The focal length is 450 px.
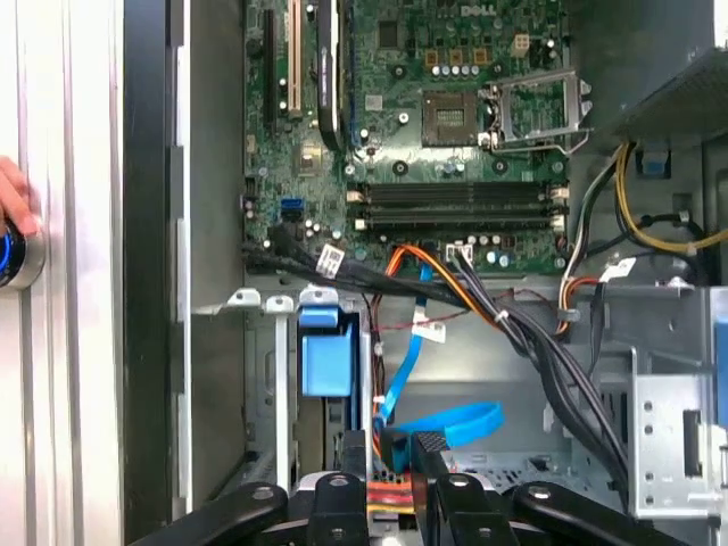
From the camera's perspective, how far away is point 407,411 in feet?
1.165

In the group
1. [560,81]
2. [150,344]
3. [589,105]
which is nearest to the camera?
[150,344]

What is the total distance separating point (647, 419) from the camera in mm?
191

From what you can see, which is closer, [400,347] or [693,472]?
[693,472]

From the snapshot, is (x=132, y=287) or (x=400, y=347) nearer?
(x=132, y=287)

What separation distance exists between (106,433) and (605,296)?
1.280 ft

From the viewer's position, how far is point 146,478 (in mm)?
188

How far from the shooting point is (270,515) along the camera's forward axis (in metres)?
0.101

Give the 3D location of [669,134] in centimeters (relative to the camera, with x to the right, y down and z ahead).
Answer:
(21.2, -9.9, 30.8)

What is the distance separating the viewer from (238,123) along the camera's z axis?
335 millimetres

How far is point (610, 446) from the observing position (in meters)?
0.229

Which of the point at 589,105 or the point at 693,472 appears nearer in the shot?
the point at 693,472

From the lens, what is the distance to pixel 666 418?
190 mm

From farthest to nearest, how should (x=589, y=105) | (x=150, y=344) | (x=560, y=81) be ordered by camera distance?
1. (x=560, y=81)
2. (x=589, y=105)
3. (x=150, y=344)

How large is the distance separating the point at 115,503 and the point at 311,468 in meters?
0.261

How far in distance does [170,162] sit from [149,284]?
0.175 ft

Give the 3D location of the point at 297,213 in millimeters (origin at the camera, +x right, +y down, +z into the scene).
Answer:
(-48, -49, 338)

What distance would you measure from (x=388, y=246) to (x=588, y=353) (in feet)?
0.499

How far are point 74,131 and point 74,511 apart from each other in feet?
1.038

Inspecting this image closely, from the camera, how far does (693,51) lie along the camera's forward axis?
0.210 meters

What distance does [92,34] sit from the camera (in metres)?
0.376

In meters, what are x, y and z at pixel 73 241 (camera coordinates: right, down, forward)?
(-0.240, -0.031, 0.373)

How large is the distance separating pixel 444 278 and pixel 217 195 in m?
0.153
